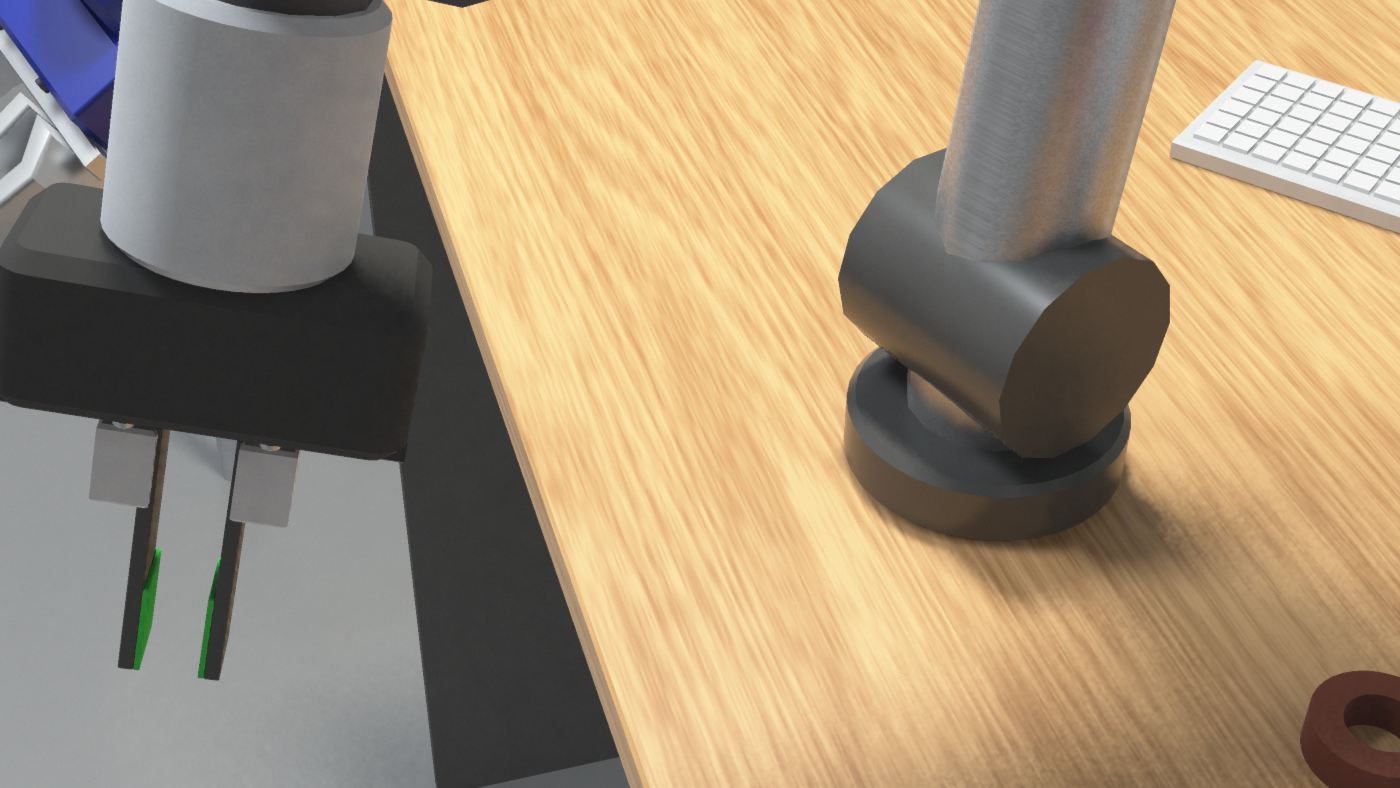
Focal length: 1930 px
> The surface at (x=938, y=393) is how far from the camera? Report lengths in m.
0.908m.
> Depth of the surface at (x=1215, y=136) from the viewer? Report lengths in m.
1.181m.
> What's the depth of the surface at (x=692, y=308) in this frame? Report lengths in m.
1.062m.
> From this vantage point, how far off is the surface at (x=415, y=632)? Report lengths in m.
2.095m.
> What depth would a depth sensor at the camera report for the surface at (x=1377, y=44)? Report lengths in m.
1.314m.
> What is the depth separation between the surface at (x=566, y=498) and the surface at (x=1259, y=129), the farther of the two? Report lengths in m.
0.252m.
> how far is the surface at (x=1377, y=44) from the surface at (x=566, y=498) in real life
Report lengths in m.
0.710m.
